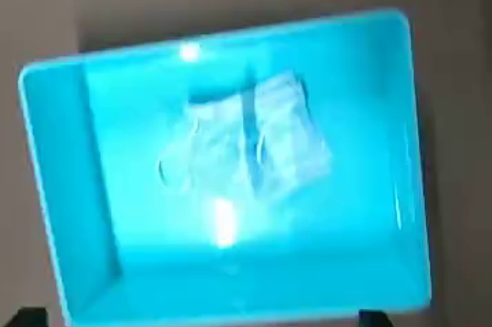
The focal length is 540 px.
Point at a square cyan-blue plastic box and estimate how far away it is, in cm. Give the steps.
Pixel: (68, 220)
Edges: (39, 194), (421, 158)
Apparent size = √((421 - 39)² + (194 - 158)²) = 384 px
Actual size ≈ 31.7 cm
Distance = focal length · actual size / apparent size = 540 · 31.7 / 384 = 44.6 cm
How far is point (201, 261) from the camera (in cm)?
54.5
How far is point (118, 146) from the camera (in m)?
0.541
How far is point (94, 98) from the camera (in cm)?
53.7
